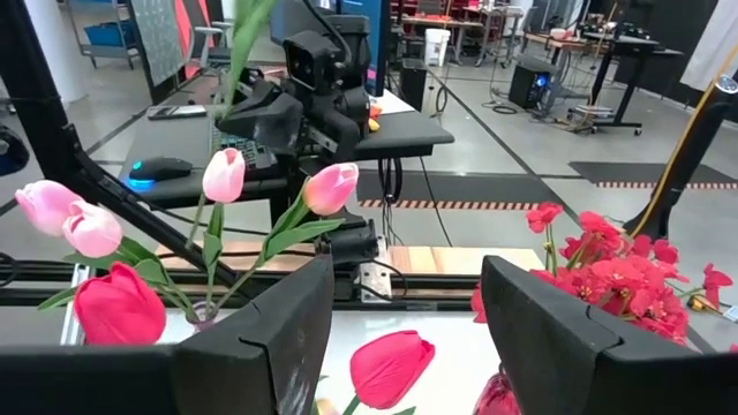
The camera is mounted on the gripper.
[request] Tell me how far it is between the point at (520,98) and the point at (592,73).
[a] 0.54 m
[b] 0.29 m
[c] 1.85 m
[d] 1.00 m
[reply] d
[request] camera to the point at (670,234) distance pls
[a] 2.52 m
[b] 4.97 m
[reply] a
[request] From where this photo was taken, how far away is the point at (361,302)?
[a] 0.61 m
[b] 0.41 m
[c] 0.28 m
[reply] a
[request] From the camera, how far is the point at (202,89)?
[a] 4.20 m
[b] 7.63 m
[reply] a
